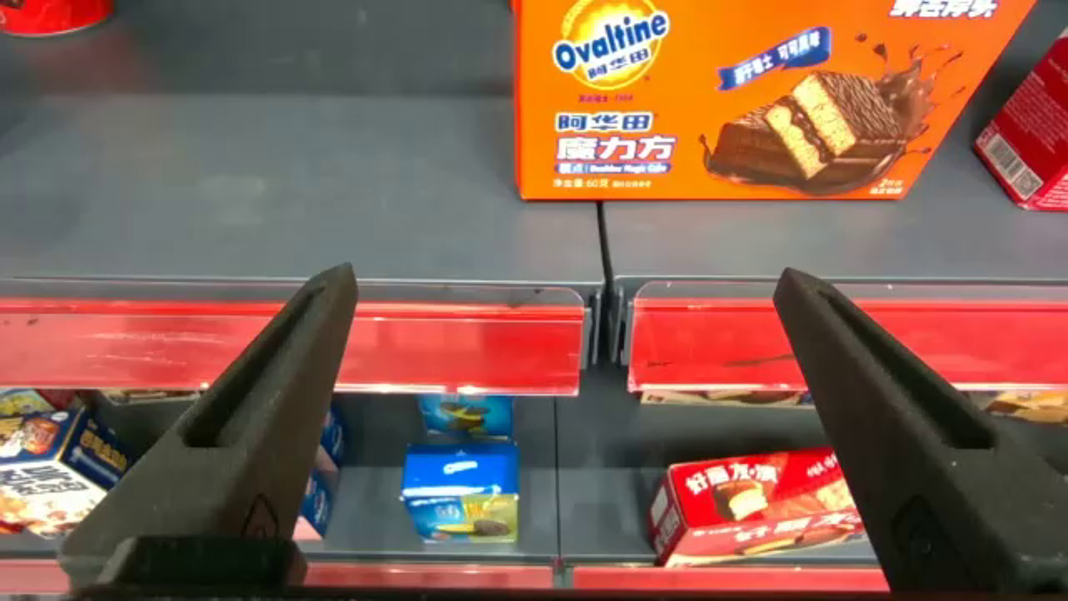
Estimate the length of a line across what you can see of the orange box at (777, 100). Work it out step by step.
Real span ≈ 17.3 cm
Opposite edges: (516, 100), (967, 100)
Span in pixels = 967 - 516 = 451 px
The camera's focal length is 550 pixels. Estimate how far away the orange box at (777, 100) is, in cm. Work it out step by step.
Distance from the camera = focal length × real span / span in pixels = 550 × 17.3 / 451 = 21.1 cm
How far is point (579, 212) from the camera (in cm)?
24.5
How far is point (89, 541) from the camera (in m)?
0.062
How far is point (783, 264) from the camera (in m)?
0.222
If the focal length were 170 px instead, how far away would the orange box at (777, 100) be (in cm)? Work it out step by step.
Distance from the camera = focal length × real span / span in pixels = 170 × 17.3 / 451 = 6.5 cm
